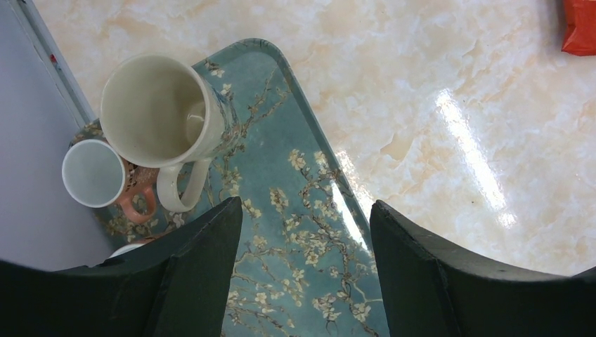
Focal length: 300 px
**To close the sideways distance to the mug near (168, 119), should the arm shift right or left as seen by the wrist camera?**
left

**Should a centred tool travel away from or towards the left side of the frame to grab the mug near (168, 119)?**
towards

